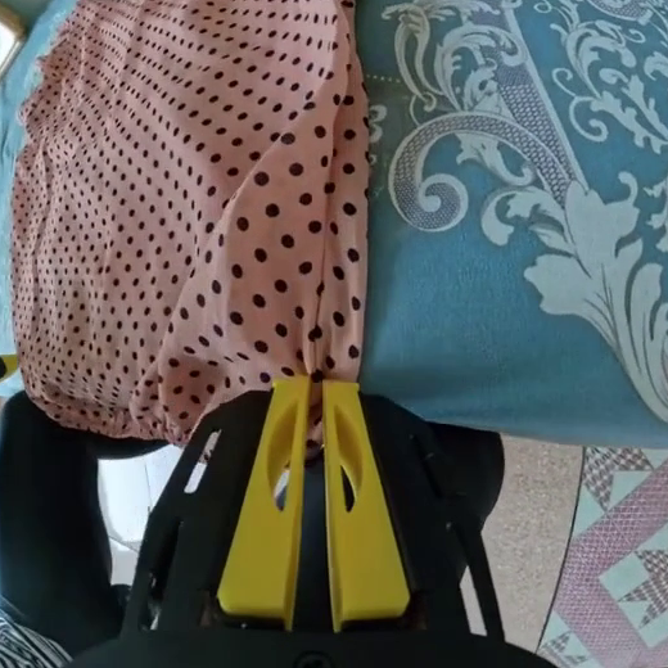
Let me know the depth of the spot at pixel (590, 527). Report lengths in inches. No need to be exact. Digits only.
23
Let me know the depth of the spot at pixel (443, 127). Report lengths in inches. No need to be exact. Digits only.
7
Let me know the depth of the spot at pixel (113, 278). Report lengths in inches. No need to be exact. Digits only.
12
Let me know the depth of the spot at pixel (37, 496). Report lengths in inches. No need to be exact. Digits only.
14
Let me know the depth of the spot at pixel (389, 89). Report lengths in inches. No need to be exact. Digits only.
8
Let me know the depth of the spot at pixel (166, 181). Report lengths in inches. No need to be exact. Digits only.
11
